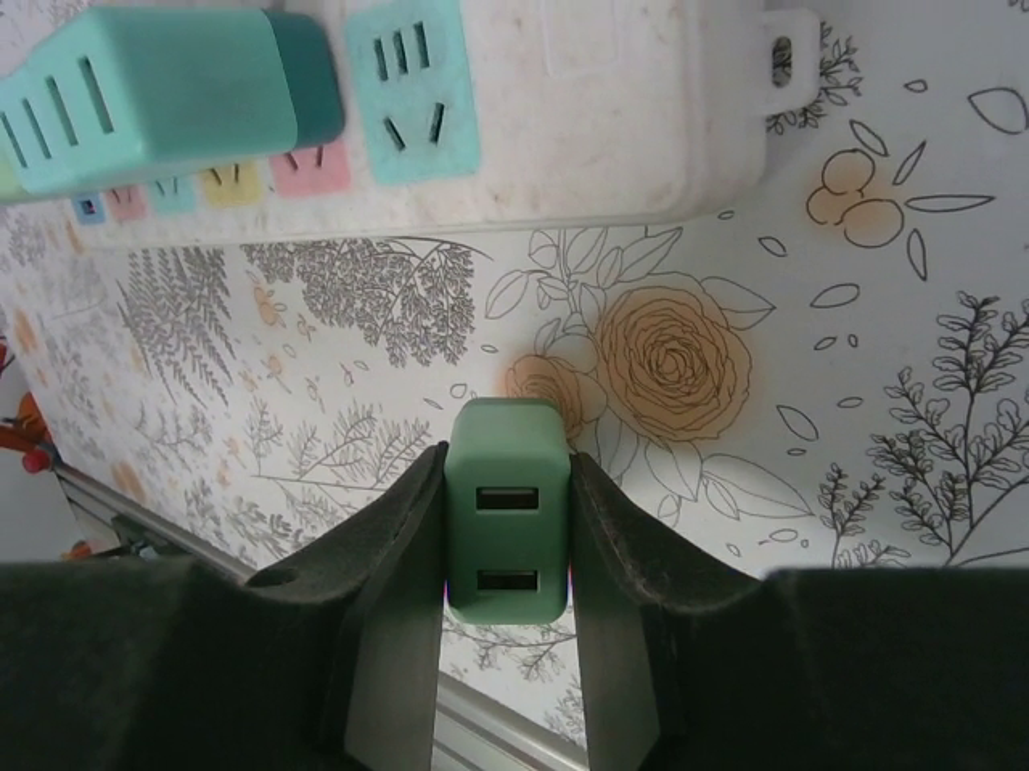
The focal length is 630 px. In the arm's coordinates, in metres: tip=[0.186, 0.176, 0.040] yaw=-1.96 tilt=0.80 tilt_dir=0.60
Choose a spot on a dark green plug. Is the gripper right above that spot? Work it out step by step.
Dark green plug: pixel (508, 530)
Spot straight below the gripper: (582, 418)
Offset right in the image: about 0.017 m (measured parallel to the ground, though from here the point appears left of the landing spot)
Offset up in the image: about 0.001 m
Image right, in the arm's axes = (cos(yaw), sin(yaw)) = (cos(-1.96), sin(-1.96)) = (-0.379, -0.925)
Image up, in the arm's axes = (-sin(yaw), cos(yaw)) = (0.925, -0.379)
Move = offset right * image right + offset up * image up = 0.017 * (-0.379, -0.925) + 0.001 * (0.925, -0.379) = (-0.006, -0.016) m
Target = tip + move = (0.186, 0.176) + (-0.006, -0.016) = (0.180, 0.160) m
Length of the move = sqrt((-0.006)^2 + (-0.016)^2) = 0.017 m
Lined up (within 0.02 m)? 0.017 < 0.02, so yes
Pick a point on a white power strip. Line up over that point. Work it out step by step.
White power strip: pixel (643, 129)
Spot straight below the gripper: (582, 418)
Offset right in the image: about 0.030 m
Offset up in the image: about 0.075 m
Image right, in the arm's axes = (cos(yaw), sin(yaw)) = (cos(-1.96), sin(-1.96)) = (-0.379, -0.925)
Image up, in the arm's axes = (-sin(yaw), cos(yaw)) = (0.925, -0.379)
Move = offset right * image right + offset up * image up = 0.030 * (-0.379, -0.925) + 0.075 * (0.925, -0.379) = (0.058, -0.056) m
Target = tip + move = (0.186, 0.176) + (0.058, -0.056) = (0.244, 0.120) m
Length of the move = sqrt(0.058^2 + (-0.056)^2) = 0.081 m
Lined up already (within 0.02 m)? 0.081 >= 0.02, so no
